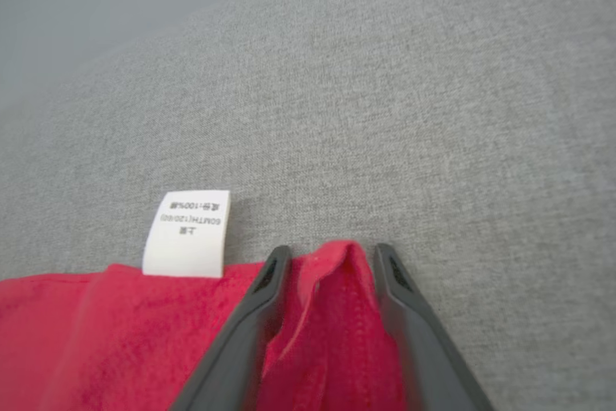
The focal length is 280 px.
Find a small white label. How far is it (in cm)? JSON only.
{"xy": [185, 240], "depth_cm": 9.9}
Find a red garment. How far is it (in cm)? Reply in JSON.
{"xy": [89, 341], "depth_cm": 10.4}
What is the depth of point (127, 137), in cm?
15.4
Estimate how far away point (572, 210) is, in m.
0.080
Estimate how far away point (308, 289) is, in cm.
8.9
